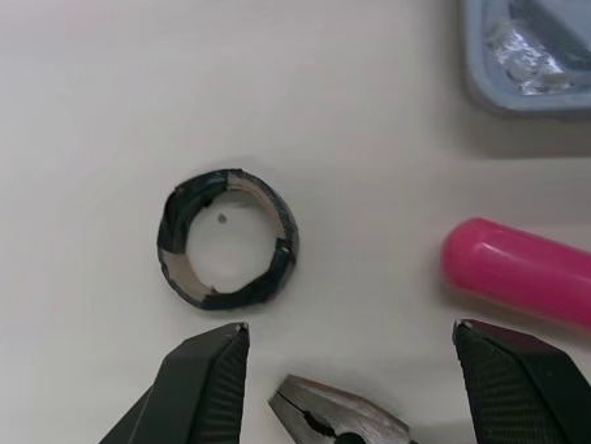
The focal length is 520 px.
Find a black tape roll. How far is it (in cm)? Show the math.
Position in the image: (194, 194)
Edges: (227, 169), (227, 309)
Size in pixels = 309 - 169 = 140 px
True size ≈ 4.4 cm
Depth = focal length · true size / size in pixels = 520 · 4.4 / 140 = 16.3 cm
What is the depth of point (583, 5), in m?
0.13
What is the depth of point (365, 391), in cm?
15.9
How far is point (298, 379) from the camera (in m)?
0.16
